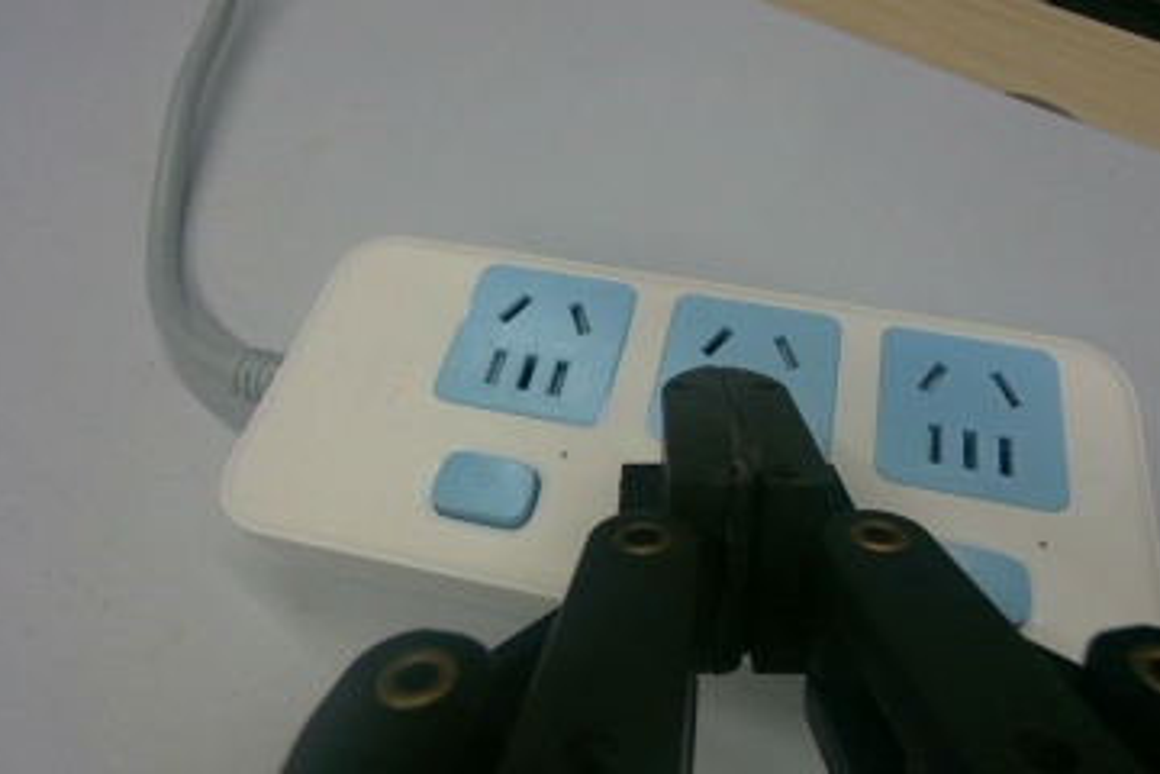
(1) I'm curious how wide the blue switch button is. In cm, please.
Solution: approx. 1.2 centimetres
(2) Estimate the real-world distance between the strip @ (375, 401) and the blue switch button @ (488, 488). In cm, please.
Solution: approx. 3.1 centimetres
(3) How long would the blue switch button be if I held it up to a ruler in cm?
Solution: approx. 1.8 centimetres
